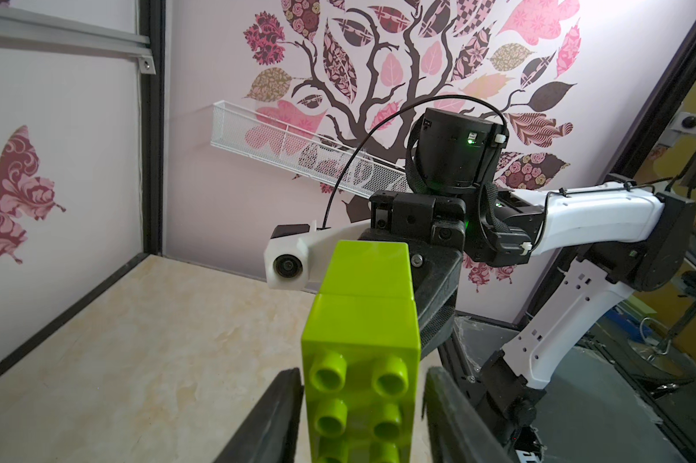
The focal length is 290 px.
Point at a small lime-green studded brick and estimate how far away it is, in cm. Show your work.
Location: (361, 337)
Endpoints: (303, 366), (418, 366)
Apparent size = 418 − 303 = 115 px
Actual size ≈ 3.0 cm
Distance = focal length × actual size / apparent size = 290 × 3.0 / 115 = 7.6 cm
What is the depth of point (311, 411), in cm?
8.0
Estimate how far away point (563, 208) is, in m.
0.275
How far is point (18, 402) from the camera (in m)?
0.379
